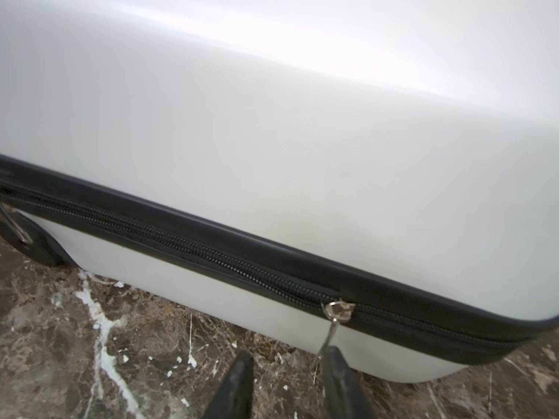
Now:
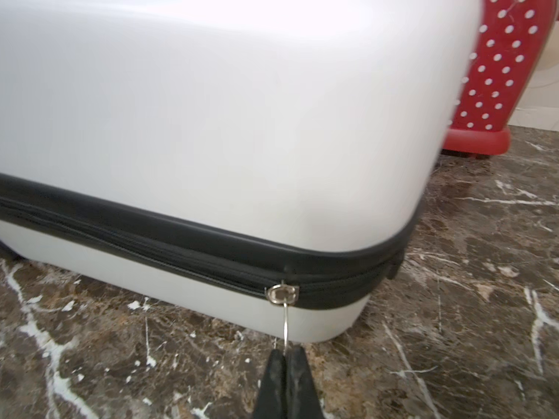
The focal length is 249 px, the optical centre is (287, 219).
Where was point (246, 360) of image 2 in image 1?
[285, 387]
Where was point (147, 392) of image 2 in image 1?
[186, 393]
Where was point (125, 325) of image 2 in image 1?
[171, 316]
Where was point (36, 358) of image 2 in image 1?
[87, 328]
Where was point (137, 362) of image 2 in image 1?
[179, 358]
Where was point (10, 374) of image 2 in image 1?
[63, 337]
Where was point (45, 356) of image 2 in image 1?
[95, 327]
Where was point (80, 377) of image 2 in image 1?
[125, 358]
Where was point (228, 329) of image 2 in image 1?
[269, 349]
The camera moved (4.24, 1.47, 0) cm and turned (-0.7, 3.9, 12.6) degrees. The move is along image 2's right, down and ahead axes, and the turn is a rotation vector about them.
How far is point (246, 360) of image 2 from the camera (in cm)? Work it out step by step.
Same point in image 1: (285, 387)
Lens distortion: small, but non-square pixels can throw off triangulation
Estimated depth: about 19.1 cm
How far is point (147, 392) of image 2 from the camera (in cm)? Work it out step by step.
Same point in image 1: (186, 393)
Lens distortion: small, but non-square pixels can throw off triangulation
Estimated depth: about 18.1 cm
